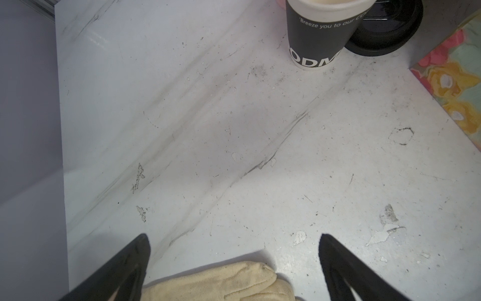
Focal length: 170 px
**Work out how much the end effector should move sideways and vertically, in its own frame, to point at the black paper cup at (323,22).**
75 mm right / 112 mm up.

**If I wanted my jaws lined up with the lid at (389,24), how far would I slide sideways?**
184 mm right.

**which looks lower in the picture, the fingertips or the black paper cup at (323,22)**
The fingertips.

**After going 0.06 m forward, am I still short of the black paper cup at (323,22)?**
Yes.

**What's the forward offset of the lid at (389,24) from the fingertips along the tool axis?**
~174 mm.

